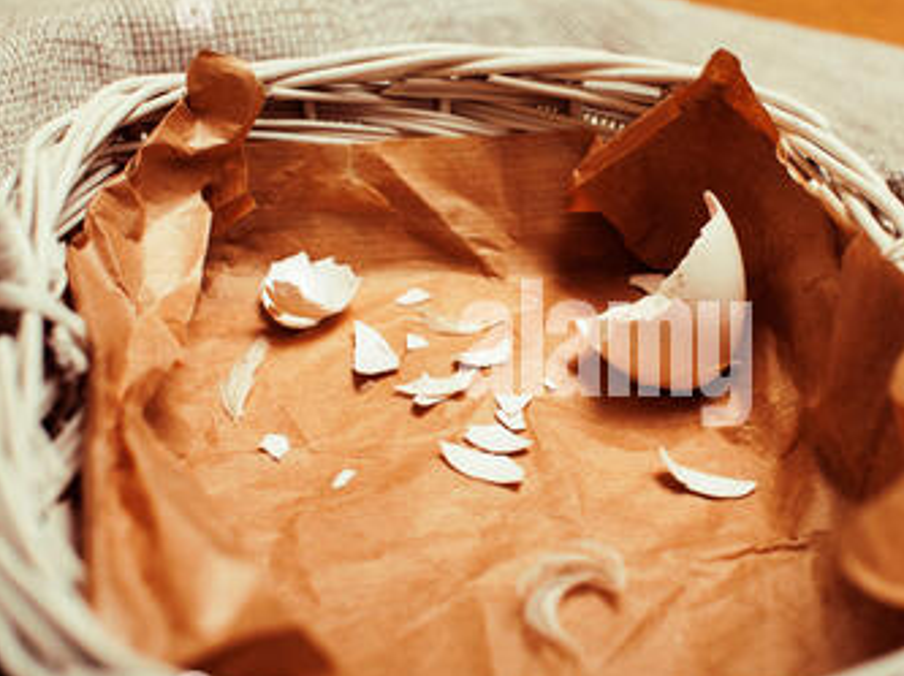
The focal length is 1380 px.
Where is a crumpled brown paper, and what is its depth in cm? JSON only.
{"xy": [405, 511], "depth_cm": 32.9}
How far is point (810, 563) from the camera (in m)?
0.32
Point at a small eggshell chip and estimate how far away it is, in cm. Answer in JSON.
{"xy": [308, 291], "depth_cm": 36.5}
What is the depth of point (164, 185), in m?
0.34
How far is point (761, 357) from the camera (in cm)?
36.2
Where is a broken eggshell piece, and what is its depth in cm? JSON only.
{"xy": [680, 316], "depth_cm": 34.4}
